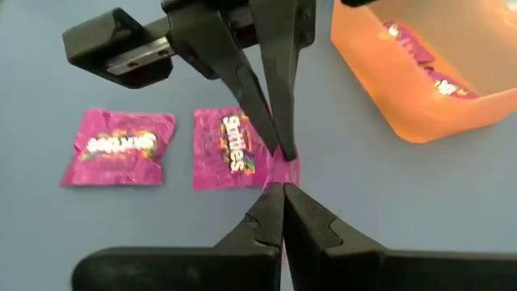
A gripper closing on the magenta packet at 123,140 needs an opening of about 75 millimetres.
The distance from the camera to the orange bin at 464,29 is 267 millimetres.
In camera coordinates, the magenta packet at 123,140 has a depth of 221 millimetres.
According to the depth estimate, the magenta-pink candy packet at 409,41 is 295 millimetres from the camera.
